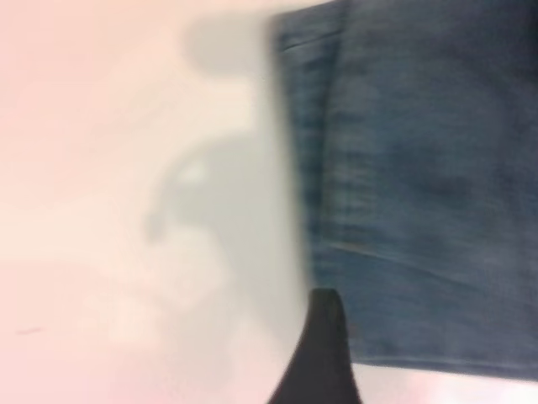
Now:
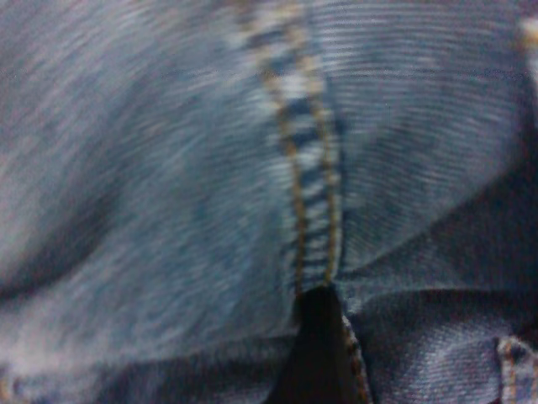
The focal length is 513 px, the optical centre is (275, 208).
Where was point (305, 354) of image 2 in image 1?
on the gripper
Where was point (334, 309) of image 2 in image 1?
on the gripper
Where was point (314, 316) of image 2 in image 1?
on the gripper
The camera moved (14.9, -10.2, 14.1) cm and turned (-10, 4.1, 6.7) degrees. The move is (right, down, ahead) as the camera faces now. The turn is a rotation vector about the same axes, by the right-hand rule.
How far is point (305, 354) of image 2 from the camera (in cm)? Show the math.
Same point in image 1: it moves with the camera, so can't triangulate
Depth by eye: about 9.6 cm
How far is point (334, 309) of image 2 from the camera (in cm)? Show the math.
Same point in image 1: it moves with the camera, so can't triangulate
Depth by eye: about 11.2 cm
